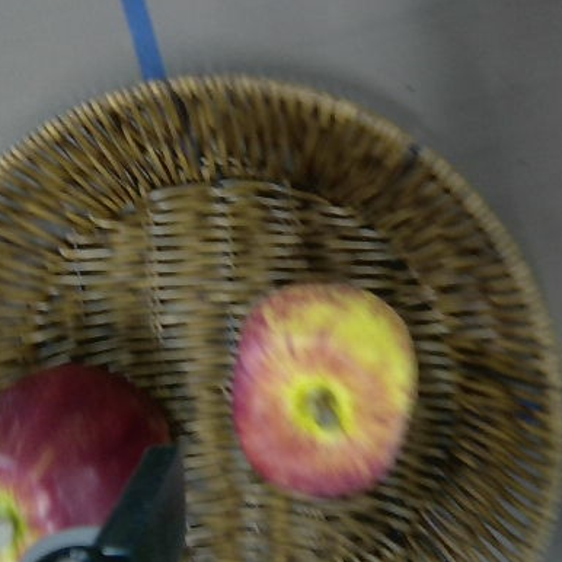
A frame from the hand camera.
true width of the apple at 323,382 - 0.068 m
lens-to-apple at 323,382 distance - 0.248 m
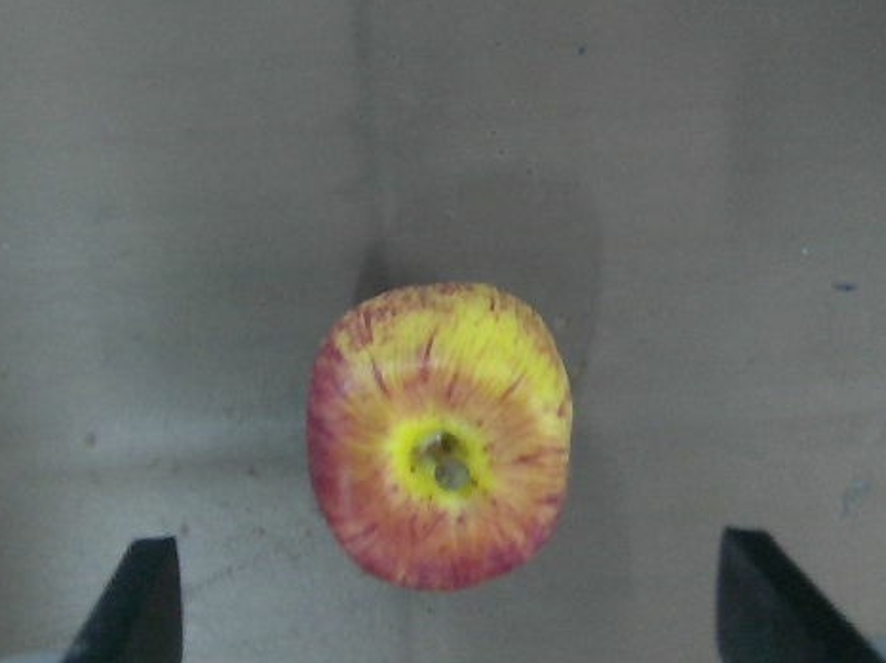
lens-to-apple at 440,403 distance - 0.191 m
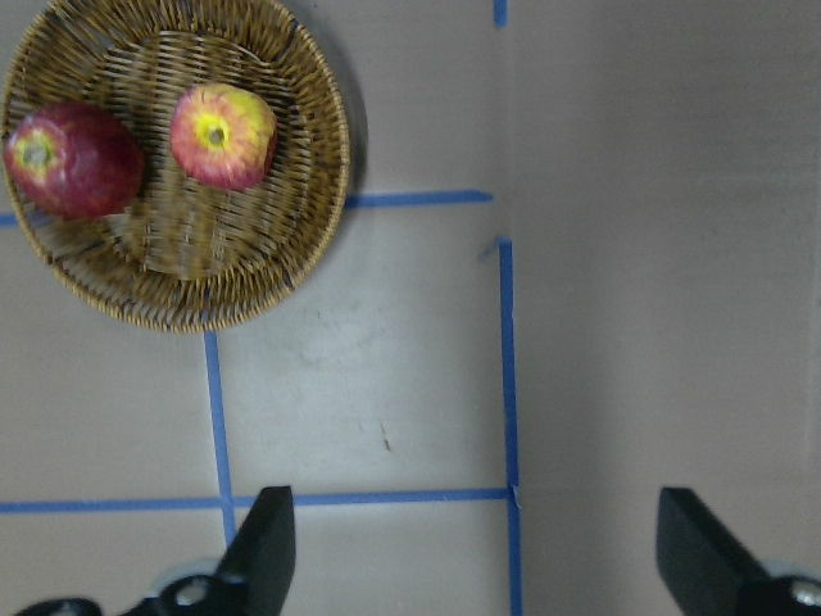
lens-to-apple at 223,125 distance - 0.395 m
